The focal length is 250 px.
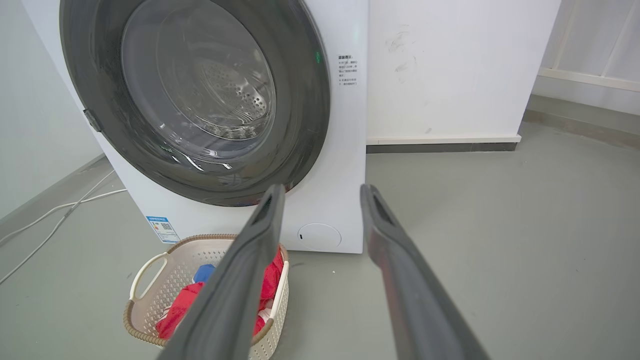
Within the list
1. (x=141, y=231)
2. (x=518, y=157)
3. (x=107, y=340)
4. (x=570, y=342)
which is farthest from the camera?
(x=518, y=157)

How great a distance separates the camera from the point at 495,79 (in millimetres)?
913

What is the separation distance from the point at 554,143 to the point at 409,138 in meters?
0.67

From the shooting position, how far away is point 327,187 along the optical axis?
0.55 m

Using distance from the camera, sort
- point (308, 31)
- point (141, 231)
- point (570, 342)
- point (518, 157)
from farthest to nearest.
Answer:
point (518, 157) > point (141, 231) > point (570, 342) > point (308, 31)

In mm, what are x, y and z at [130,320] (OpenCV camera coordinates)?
(-342, 264, 439)

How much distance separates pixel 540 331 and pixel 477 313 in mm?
123

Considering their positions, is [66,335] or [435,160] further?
[435,160]

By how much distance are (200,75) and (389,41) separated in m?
0.70

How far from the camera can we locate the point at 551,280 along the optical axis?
0.58 m

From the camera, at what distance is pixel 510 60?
2.866 ft

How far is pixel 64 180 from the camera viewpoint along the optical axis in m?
1.08

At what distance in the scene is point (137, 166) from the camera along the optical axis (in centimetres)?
53.7

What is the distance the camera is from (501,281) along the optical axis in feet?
1.94

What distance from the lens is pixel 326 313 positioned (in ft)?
1.88

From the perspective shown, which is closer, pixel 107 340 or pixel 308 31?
pixel 308 31

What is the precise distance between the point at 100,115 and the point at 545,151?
151.1 centimetres

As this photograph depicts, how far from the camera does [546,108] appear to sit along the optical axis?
125.0cm

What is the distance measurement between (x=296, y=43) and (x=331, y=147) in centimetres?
19.8

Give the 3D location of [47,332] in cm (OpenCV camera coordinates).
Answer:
(-68.1, 39.5, 57.9)

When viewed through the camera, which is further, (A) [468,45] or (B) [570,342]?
(A) [468,45]

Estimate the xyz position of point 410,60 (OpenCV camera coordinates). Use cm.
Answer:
(34.6, -43.1, 91.1)

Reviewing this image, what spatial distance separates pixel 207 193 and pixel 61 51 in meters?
0.38
